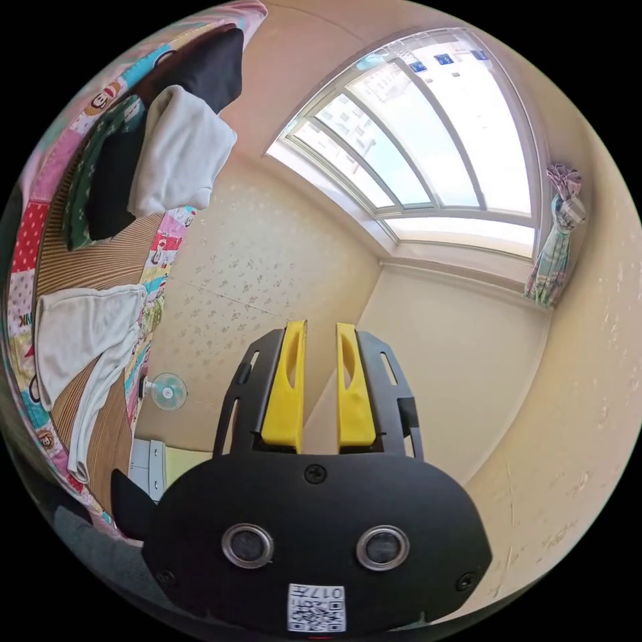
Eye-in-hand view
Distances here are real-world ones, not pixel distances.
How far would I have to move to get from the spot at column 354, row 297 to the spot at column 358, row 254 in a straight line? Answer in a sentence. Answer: I get 0.78 meters.
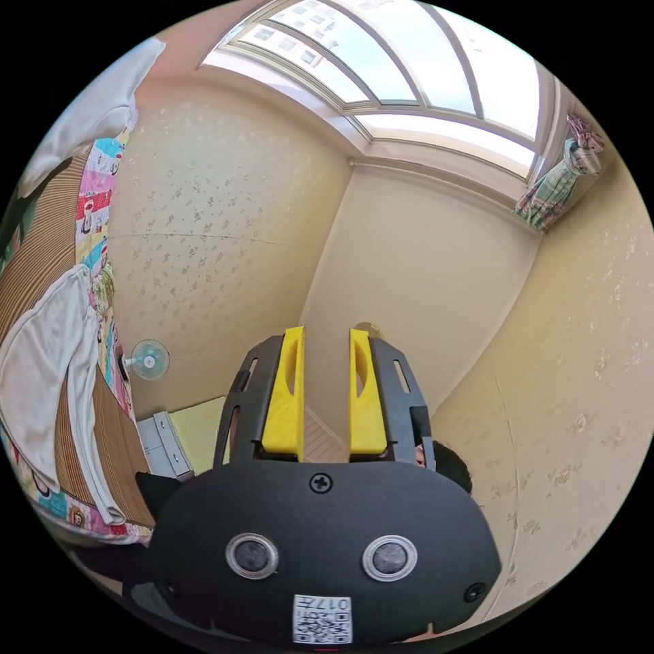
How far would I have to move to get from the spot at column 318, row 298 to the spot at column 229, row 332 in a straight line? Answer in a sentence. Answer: I get 1.70 meters.
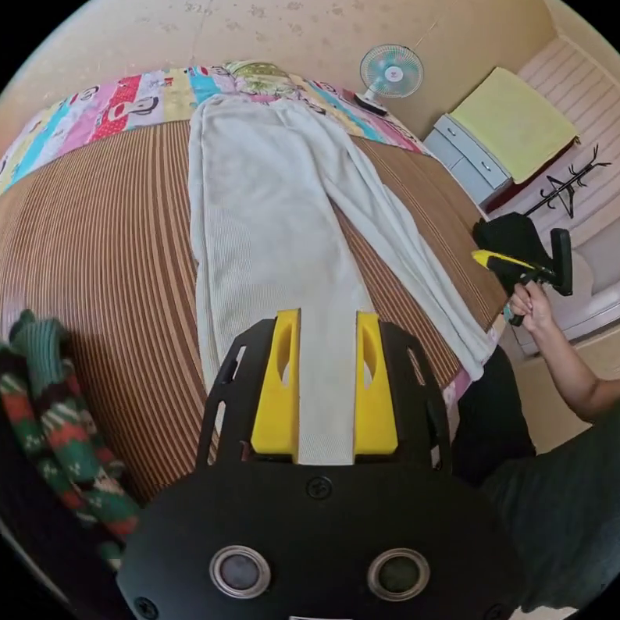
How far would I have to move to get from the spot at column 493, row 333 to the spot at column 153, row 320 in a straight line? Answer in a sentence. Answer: I get 1.00 meters.
